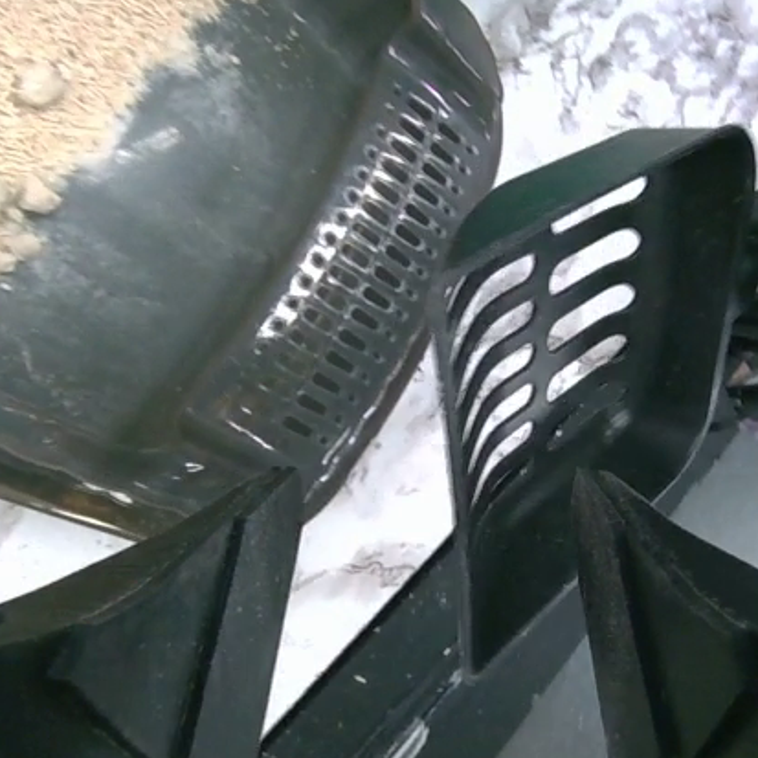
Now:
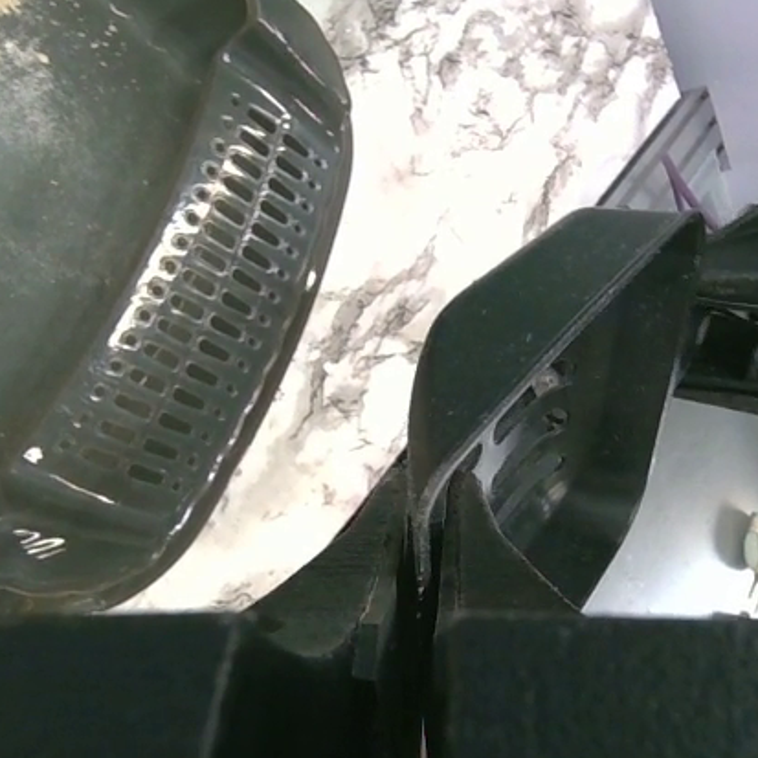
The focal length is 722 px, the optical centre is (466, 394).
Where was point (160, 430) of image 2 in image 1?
[313, 387]
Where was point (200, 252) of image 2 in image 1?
[359, 228]
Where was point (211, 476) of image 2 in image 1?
[355, 436]
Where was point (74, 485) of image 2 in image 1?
[238, 427]
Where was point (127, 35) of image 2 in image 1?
[306, 39]
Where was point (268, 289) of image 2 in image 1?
[417, 265]
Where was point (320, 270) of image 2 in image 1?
hidden
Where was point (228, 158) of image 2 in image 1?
[388, 144]
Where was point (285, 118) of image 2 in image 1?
[441, 108]
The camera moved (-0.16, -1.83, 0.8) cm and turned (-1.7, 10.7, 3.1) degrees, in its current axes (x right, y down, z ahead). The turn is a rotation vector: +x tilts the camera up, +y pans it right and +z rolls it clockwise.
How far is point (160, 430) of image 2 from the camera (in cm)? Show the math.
Match in image 1: (313, 387)
Lens distortion: small
Corrected for the turn = (313, 387) rotated by (1.7, -10.7, -3.1) degrees = (164, 377)
Parallax in y = 377 - 430 = -53 px
Pixels from centre = 377 - 394 = -17 px
Depth = (focal length * move down - pixels from centre * move ahead) / parallax = (722 * (-1.83) - (-17) * 0.8) / (-53) = (-1321.26 - (-13.6)) / (-53) = -1307.66 / (-53) = 24.7 cm
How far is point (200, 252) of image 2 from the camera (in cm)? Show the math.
Match in image 1: (359, 228)
Lens distortion: small
Corrected for the turn = (359, 228) rotated by (1.7, -10.7, -3.1) degrees = (204, 207)
Parallax in y = 207 - 252 = -45 px
Pixels from centre = 207 - 394 = -187 px
Depth = (focal length * move down - pixels from centre * move ahead) / parallax = (722 * (-1.83) - (-187) * 0.8) / (-45) = (-1321.26 - (-149.6)) / (-45) = -1171.66 / (-45) = 26.0 cm
